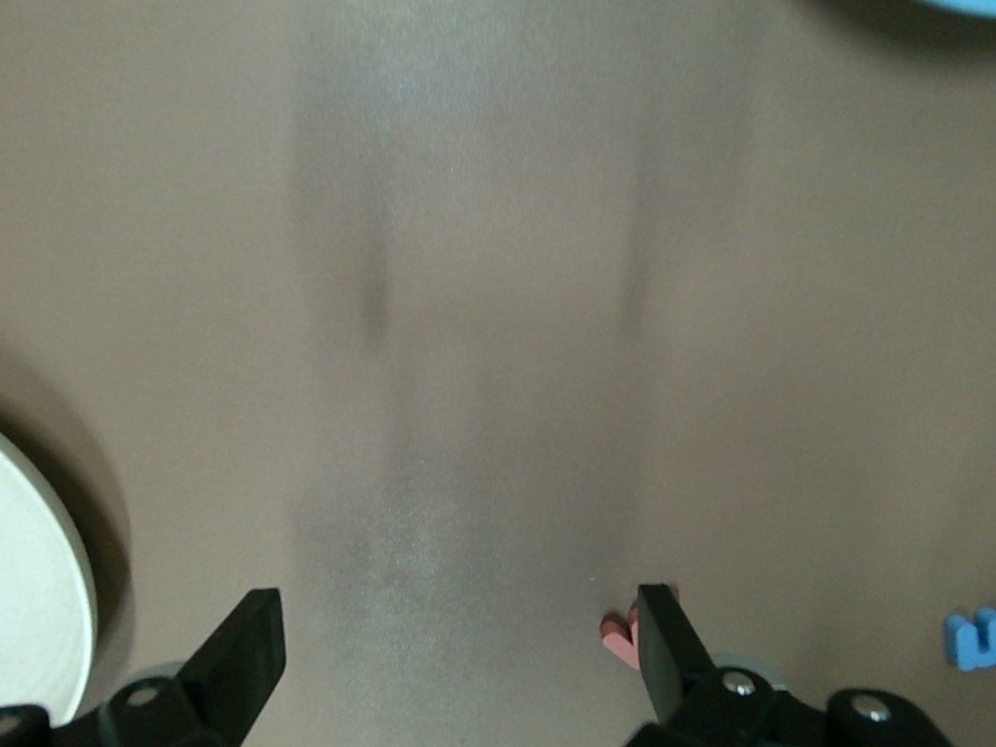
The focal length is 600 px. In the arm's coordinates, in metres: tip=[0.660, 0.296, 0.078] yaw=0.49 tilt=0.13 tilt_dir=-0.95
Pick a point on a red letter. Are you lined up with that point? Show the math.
Red letter: at (620, 635)
Where the gripper would land: (469, 477)
Error right in the picture: about 0.063 m
Error up in the picture: about -0.073 m
Picture right, in the arm's axes = (cos(yaw), sin(yaw)) = (cos(0.49), sin(0.49)) = (0.882, 0.471)
Picture up, in the arm's axes = (-sin(yaw), cos(yaw)) = (-0.471, 0.882)
Move = error right * picture right + error up * picture up = 0.063 * (0.882, 0.471) + (-0.073) * (-0.471, 0.882) = (0.090, -0.035) m
Target = tip + move = (0.660, 0.296) + (0.090, -0.035) = (0.750, 0.261) m
Distance to move = sqrt(0.090^2 + (-0.035)^2) = 0.097 m
Lined up (within 0.02 m)? 0.097 >= 0.02, so no
